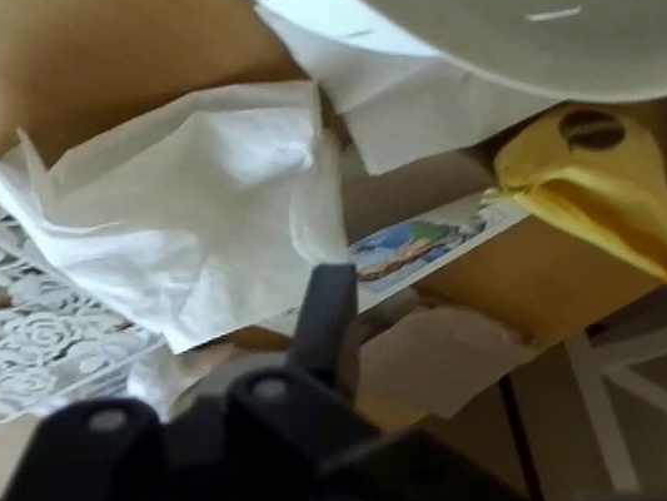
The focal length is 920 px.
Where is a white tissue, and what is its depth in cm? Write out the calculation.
Location: (182, 213)
Edge pixels: (45, 256), (338, 186)
Span in the image = sqrt((338 - 45)**2 + (256 - 186)**2) = 301 px
Actual span ~ 16.7 cm
Distance = focal length * actual span / span in the image = 920 * 16.7 / 301 = 51.0 cm
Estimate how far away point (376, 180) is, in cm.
54.9
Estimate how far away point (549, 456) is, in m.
1.297
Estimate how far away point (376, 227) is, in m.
0.546
